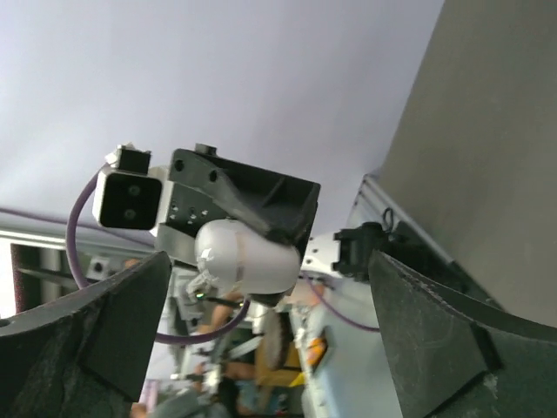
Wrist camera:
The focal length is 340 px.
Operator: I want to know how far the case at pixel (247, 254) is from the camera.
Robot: Close to 13.8 centimeters.
